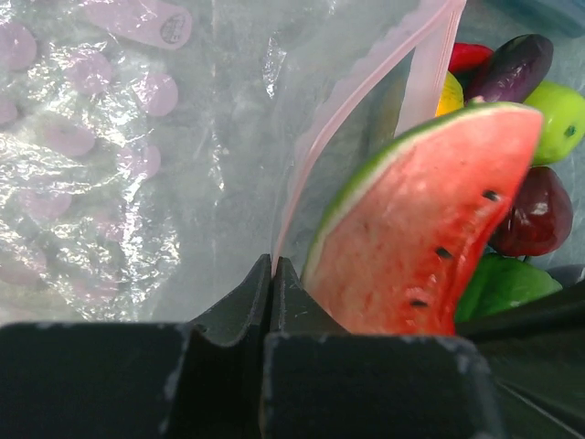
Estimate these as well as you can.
From the viewpoint of this photo, the spot at x=268, y=195 is 27.7 cm away.
Checking the spot at x=532, y=361 against the spot at x=256, y=58, the farther from the camera turns out to be the spot at x=256, y=58.
As far as I can tell, the spot at x=173, y=203 is 24.9 cm from the camera.
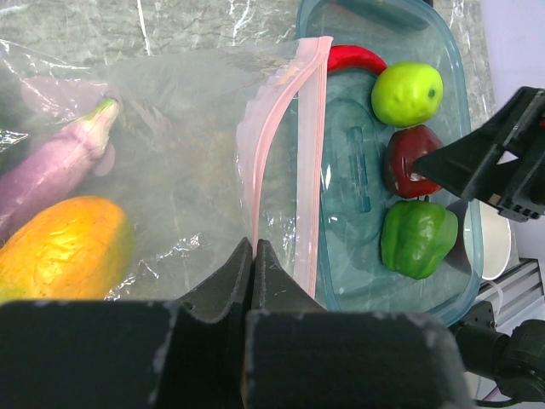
From the viewpoint of this photo, the spot at x=180, y=91 is 30.8 cm away.
Checking the spot at x=181, y=201 against the spot at x=408, y=86, the farther from the camera turns out to be the spot at x=408, y=86.
As far as I can tell, the spot at x=472, y=84 is 56.1 cm from the camera.
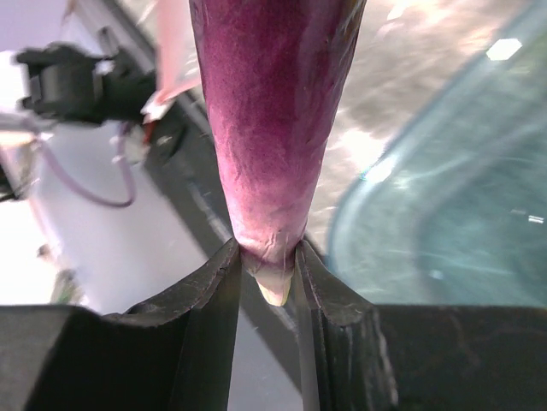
From the viewpoint of this photo, the spot at x=219, y=117 is 9.3 cm away.
Checking the spot at x=83, y=185 against the spot at x=191, y=116, the farther from the camera turns out to be the spot at x=83, y=185.
As far as I can tell, the spot at x=202, y=115 is 41.7 cm from the camera.
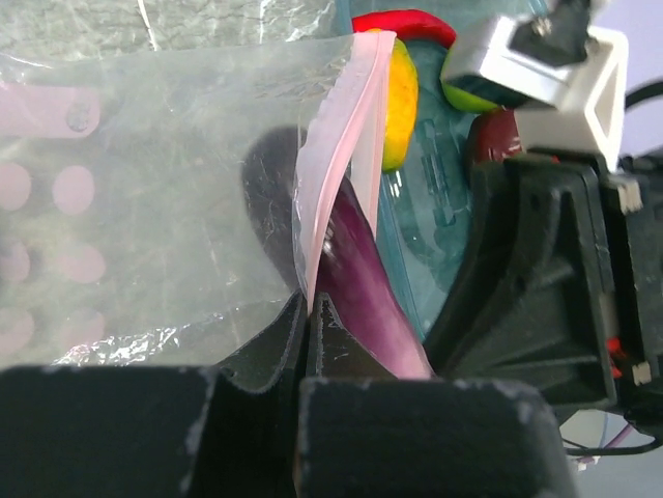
From the viewpoint of this photo, the spot at x=343, y=25 is 36.2 cm away.
Checking the spot at x=146, y=130 against the spot at x=575, y=362, the farther from the camera turns out to be the spot at x=146, y=130.
As far as I can tell, the spot at x=583, y=265 is 14.6 cm from the camera.
